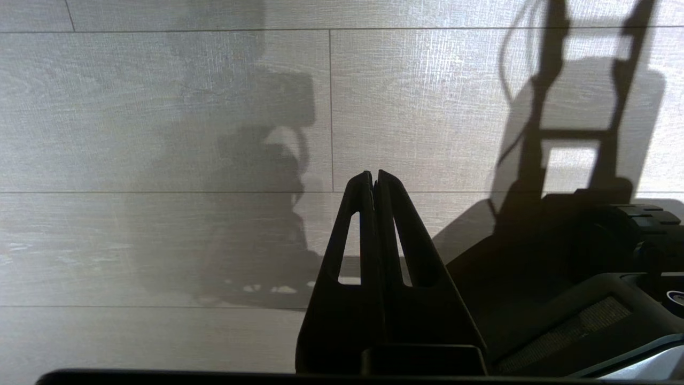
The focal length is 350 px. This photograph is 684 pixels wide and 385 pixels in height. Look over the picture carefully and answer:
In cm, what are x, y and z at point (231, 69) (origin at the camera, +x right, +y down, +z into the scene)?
(-13.0, -14.4, 40.1)

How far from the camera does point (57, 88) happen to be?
0.414 metres

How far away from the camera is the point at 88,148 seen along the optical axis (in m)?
0.444

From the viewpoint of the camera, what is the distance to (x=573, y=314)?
11.71 inches

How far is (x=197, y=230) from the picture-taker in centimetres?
48.8

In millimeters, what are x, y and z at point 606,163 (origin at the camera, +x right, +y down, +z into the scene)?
(330, -39, 435)

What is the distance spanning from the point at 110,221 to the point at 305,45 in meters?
0.366

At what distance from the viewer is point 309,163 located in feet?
1.455

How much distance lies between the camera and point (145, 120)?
1.399ft

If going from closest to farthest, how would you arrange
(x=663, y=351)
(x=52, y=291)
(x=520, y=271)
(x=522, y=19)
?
(x=663, y=351) < (x=522, y=19) < (x=520, y=271) < (x=52, y=291)

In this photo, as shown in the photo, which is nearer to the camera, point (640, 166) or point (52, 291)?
point (640, 166)

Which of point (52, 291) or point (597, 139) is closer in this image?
point (597, 139)

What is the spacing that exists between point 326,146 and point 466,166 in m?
0.178

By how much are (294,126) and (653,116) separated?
42.7cm

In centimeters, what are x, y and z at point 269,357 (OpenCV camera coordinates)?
(-12.6, 27.6, 58.5)

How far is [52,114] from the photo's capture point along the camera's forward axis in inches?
16.85

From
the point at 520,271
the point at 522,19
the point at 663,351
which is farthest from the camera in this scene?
the point at 520,271

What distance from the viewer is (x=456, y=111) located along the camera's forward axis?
0.414 metres

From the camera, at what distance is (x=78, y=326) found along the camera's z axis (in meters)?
0.572

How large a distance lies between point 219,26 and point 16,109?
0.926 feet

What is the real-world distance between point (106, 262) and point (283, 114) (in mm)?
360

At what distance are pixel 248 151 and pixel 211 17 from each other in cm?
15.4
